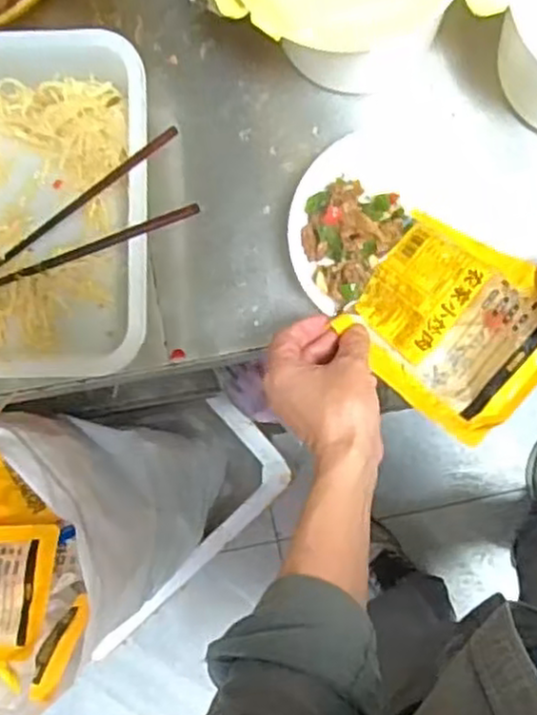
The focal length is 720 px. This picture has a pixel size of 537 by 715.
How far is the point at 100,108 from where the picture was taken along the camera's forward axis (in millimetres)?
661

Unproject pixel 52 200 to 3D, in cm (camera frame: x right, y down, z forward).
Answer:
(-19.5, -14.1, 68.3)

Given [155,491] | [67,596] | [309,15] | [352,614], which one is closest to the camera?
[352,614]

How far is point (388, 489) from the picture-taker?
140.7cm

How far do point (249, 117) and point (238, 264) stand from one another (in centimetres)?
13.3

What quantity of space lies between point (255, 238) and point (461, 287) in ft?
0.649

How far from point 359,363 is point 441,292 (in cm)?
9.6

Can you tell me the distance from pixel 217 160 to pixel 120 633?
795 millimetres

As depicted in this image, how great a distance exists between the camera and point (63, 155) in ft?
2.220

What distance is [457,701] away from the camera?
0.359 meters

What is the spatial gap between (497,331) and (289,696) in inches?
11.91

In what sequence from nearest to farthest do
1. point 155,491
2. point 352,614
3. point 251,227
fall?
point 352,614 < point 251,227 < point 155,491

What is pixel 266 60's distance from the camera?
679mm

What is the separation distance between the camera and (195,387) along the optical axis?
1.015 m

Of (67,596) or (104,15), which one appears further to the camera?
(67,596)

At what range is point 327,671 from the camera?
38.4 cm

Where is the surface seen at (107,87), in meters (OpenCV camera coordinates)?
(-0.140, -0.234, 0.664)

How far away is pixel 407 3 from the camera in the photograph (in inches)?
21.13

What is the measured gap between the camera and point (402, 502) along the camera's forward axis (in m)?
1.394

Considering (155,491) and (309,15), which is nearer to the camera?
(309,15)

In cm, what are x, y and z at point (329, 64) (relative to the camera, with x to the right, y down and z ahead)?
(5.6, -25.9, 66.7)

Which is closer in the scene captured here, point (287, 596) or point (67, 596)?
point (287, 596)

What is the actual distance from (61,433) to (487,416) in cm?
54.7
